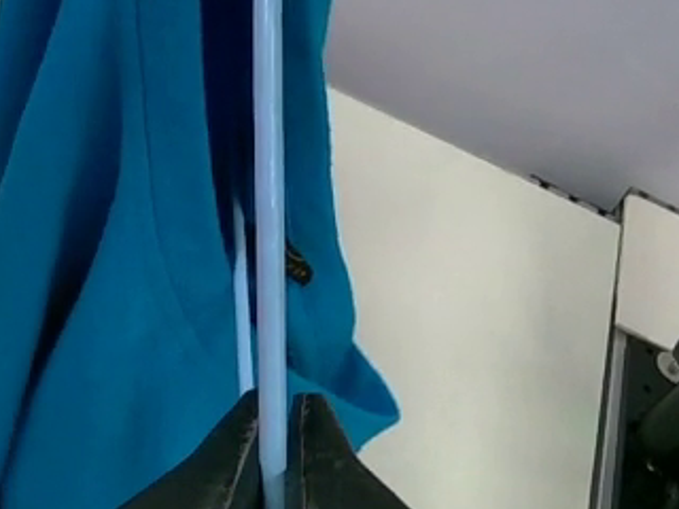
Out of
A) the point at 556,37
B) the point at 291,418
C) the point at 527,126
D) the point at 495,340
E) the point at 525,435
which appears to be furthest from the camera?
the point at 527,126

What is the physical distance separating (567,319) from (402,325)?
0.145 m

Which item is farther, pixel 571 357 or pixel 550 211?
pixel 550 211

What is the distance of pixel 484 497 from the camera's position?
1.657ft

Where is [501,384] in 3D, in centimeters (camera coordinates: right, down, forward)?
(11.2, 9.1, 57.4)

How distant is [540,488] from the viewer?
1.714ft

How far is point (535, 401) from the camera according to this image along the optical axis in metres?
0.573

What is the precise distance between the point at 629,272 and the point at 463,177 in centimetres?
16.0

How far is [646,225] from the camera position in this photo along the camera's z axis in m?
0.758

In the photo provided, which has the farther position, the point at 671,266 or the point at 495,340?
the point at 671,266

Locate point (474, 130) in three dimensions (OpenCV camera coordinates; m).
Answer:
(0.126, -0.116, 0.798)

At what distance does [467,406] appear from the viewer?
0.552m

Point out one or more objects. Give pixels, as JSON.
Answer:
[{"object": "hanging t-shirt", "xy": [107, 174]}, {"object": "bar", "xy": [268, 111]}]

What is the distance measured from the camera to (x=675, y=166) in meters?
0.765

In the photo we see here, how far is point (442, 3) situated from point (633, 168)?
23.2 centimetres

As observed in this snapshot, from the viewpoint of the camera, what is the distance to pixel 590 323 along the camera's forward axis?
25.58 inches

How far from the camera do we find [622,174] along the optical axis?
2.570ft

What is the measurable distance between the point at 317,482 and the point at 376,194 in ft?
1.918
